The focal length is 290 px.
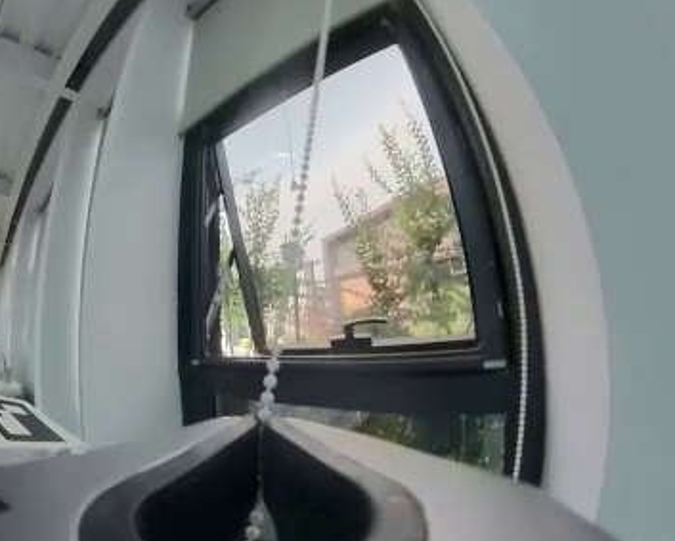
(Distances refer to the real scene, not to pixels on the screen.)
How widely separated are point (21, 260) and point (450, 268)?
3.41 metres

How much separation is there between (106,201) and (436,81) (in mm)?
780

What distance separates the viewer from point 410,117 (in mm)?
664

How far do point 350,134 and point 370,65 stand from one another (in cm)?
20.4

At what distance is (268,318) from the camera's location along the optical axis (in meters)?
0.83

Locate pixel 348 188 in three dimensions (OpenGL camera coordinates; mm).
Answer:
(33, 210, -737)

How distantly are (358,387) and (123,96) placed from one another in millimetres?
974

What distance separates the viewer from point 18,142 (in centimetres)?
136.7

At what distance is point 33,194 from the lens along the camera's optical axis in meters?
1.75

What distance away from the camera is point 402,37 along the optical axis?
552 mm

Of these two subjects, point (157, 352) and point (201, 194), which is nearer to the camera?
point (157, 352)

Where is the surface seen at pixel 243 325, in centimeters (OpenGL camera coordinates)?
(-29.2, -17.8, -86.7)

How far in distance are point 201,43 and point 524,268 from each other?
3.958ft

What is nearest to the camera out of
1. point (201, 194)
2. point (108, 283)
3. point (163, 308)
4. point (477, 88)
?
point (477, 88)

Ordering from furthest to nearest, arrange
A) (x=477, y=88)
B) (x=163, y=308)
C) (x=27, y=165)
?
(x=27, y=165), (x=163, y=308), (x=477, y=88)

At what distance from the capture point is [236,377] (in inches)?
24.66

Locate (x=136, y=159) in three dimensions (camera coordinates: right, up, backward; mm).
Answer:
(-537, 317, -639)

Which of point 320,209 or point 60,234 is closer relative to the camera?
point 320,209

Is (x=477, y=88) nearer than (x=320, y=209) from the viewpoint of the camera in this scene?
Yes

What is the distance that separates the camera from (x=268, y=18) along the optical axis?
2.274ft

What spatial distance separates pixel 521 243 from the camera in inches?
15.21

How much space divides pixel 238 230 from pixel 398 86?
24.44 inches

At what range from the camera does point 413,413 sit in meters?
0.46
